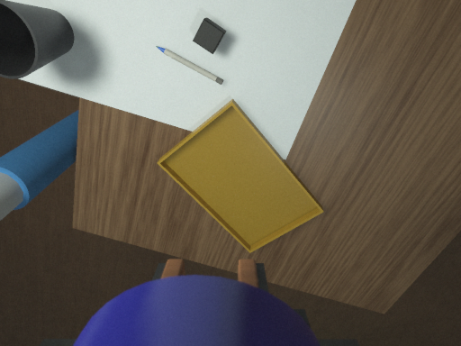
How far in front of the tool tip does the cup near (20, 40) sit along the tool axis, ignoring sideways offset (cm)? roughly 28.8 cm
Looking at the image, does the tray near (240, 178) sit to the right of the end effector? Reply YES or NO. YES
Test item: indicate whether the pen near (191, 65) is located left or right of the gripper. left
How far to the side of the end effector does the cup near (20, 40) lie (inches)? left by 10.3 in
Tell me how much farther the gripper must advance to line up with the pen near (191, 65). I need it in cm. roughly 30.4 cm
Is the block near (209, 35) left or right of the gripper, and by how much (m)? left by 0.017 m
